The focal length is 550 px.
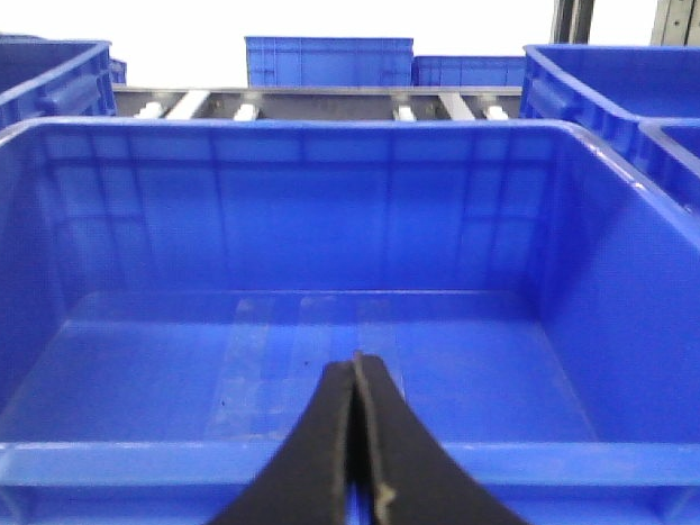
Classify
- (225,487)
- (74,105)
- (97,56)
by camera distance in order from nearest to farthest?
(225,487) < (74,105) < (97,56)

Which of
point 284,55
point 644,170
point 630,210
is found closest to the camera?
point 630,210

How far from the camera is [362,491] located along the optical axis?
3.81 inches

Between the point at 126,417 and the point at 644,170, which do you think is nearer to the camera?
the point at 126,417

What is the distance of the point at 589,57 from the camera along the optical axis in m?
0.720

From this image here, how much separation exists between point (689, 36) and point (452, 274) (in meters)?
1.147

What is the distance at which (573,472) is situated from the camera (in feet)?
0.517

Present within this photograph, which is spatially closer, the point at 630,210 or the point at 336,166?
the point at 630,210

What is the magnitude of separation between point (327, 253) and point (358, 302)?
0.053 m

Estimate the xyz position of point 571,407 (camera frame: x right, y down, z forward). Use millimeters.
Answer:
(155, 102, 396)

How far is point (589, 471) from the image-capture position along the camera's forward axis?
0.158 m

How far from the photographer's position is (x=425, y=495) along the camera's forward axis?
0.069 m

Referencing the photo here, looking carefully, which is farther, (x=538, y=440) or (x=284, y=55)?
(x=284, y=55)

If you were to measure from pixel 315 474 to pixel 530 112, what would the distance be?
2.234 ft

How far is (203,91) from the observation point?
42.41 inches

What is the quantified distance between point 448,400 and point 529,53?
1.618 ft

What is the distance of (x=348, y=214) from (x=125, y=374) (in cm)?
21.3

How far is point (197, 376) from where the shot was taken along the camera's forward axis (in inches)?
16.47

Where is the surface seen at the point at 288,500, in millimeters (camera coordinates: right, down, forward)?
(-8, 29, 68)

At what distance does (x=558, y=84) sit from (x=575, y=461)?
1.685ft

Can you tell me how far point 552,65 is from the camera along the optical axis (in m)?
0.627

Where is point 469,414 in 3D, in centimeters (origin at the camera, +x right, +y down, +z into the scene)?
(8.3, 10.6, 39.1)

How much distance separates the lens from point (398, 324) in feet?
1.548
